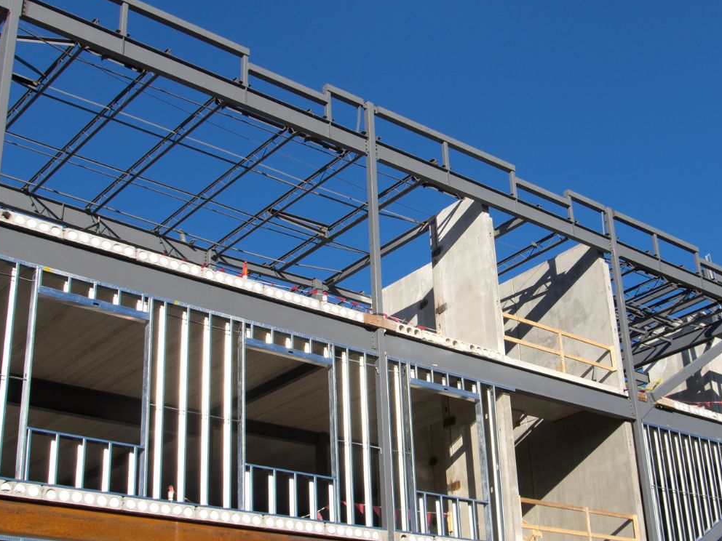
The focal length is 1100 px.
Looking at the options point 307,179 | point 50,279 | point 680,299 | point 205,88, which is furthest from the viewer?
point 680,299

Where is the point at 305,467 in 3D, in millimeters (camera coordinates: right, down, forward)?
(-1502, 5369, 30229)

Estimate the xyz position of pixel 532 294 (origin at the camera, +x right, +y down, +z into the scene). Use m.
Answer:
(4.98, 0.69, 31.77)

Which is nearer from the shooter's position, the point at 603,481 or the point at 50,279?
the point at 50,279

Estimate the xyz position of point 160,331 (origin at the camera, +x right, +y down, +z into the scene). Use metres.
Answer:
(-3.36, 1.03, 18.80)

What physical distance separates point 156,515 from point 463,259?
12.0 metres

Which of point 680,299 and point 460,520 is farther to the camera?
point 680,299

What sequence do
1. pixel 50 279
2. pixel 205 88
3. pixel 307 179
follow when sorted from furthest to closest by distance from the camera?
1. pixel 307 179
2. pixel 205 88
3. pixel 50 279

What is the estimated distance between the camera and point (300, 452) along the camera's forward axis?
2898cm

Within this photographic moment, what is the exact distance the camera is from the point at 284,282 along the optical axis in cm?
3110

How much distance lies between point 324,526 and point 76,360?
6044 millimetres

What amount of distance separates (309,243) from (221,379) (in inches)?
334

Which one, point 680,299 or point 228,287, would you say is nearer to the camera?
point 228,287

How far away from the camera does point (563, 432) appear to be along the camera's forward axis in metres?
28.4

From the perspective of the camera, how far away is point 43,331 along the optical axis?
67.0 ft

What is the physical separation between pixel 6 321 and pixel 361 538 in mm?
7293

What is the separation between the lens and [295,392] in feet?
78.4

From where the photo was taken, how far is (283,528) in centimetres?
1899

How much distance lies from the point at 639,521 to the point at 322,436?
790 centimetres

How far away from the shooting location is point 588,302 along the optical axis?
29253mm

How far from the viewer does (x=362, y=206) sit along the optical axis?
27.6 metres

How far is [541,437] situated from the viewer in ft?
95.5

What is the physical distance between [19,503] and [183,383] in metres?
3.55
